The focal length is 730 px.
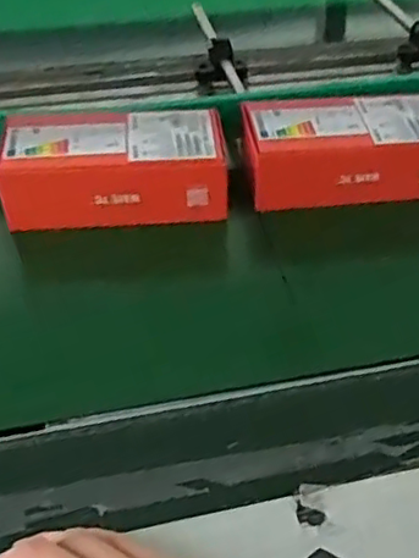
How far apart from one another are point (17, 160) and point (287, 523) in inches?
14.01

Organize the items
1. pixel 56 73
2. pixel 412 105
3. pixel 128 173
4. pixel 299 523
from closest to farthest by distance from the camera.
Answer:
pixel 299 523
pixel 128 173
pixel 412 105
pixel 56 73

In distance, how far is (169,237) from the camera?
676 mm

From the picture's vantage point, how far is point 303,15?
1.260m

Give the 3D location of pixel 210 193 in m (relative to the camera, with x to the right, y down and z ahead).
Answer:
(0.002, -0.070, 0.611)

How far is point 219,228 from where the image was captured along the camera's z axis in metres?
0.669

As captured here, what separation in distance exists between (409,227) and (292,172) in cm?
14.9

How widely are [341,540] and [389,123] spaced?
0.389 m

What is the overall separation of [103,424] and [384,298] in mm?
353

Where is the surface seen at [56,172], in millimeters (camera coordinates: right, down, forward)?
(-119, -82, 598)

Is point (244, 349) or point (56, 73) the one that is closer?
point (244, 349)

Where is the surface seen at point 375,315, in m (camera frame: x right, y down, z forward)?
(0.166, 0.036, 0.712)

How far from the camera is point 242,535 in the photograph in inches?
15.43

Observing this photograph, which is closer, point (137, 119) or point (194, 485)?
point (194, 485)

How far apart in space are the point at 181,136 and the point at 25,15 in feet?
2.595

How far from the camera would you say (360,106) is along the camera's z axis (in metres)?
0.666

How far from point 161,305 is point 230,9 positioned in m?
0.772

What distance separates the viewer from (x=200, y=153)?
60.6 cm

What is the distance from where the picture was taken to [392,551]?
381 mm

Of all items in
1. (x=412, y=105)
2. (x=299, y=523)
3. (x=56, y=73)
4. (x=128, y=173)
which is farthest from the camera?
(x=56, y=73)

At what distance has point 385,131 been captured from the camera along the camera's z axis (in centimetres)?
63.5

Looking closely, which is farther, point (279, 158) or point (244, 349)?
point (244, 349)

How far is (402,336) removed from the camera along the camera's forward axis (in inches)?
28.15
